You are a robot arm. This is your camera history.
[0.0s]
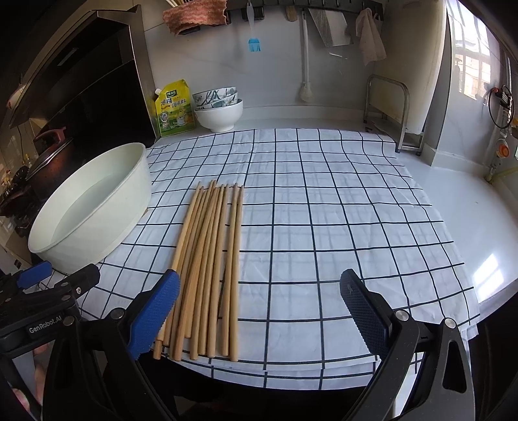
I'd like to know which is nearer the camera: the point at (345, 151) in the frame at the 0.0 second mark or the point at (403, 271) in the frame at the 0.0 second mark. The point at (403, 271) in the frame at the 0.0 second mark.
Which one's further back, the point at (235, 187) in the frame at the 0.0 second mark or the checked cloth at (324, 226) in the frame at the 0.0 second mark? The point at (235, 187) in the frame at the 0.0 second mark.
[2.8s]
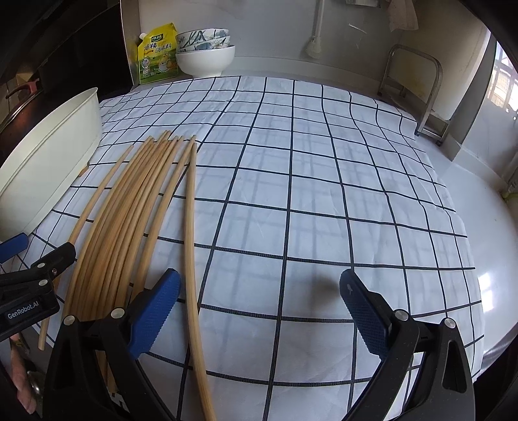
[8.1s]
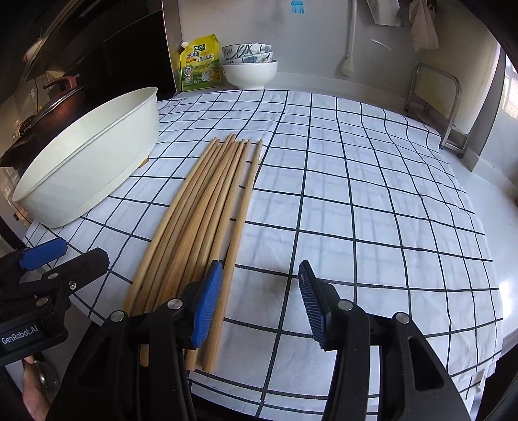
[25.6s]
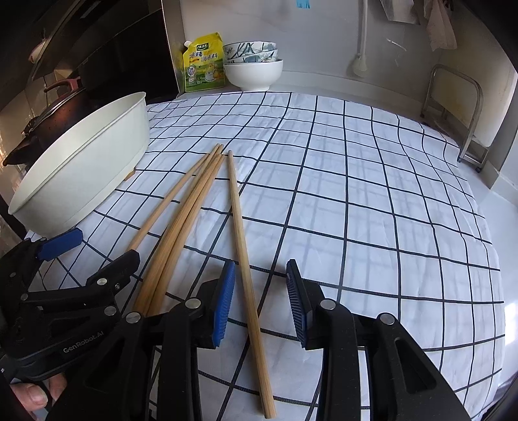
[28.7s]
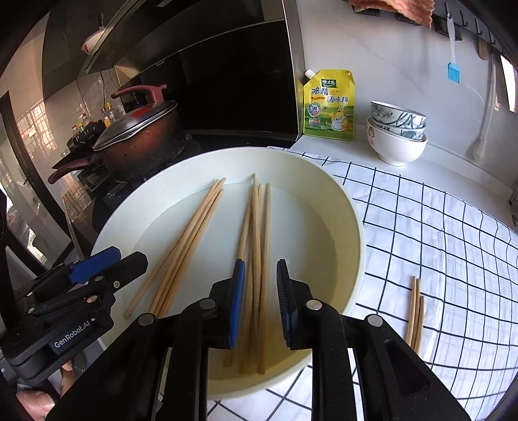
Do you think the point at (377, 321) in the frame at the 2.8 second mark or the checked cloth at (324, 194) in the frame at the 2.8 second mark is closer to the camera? The point at (377, 321) in the frame at the 2.8 second mark.
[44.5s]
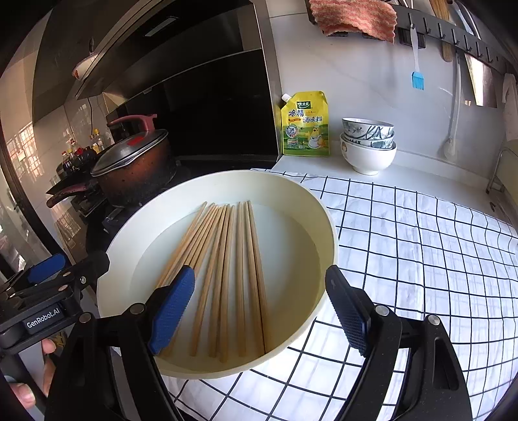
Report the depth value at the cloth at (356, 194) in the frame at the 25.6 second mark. Approx. 168 mm.
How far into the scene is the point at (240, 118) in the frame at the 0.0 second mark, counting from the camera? Approx. 552 mm.
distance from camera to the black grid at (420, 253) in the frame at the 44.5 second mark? Approx. 224 mm.
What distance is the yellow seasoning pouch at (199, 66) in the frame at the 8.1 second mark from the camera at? Approx. 426 mm.
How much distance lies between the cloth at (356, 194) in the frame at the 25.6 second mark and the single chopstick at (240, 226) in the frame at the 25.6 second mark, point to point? Approx. 110 mm.
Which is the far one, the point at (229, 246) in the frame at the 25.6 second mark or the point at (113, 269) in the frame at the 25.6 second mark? The point at (229, 246) in the frame at the 25.6 second mark.
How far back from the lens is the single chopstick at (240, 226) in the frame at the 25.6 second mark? Approx. 150 mm.
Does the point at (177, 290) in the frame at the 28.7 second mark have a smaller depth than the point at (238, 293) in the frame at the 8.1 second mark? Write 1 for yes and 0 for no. 0
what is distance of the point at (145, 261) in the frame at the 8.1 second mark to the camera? Approx. 131 mm.
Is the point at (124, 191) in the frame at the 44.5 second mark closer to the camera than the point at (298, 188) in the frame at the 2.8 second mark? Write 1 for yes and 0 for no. 0
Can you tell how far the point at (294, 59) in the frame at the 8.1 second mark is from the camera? Approx. 393 mm.
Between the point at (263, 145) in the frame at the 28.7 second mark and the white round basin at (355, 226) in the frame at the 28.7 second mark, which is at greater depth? The point at (263, 145) in the frame at the 28.7 second mark.
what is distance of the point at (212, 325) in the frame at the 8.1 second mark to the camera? Approx. 106 mm.
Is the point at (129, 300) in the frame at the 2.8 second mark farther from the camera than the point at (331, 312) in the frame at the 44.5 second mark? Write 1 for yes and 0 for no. 0
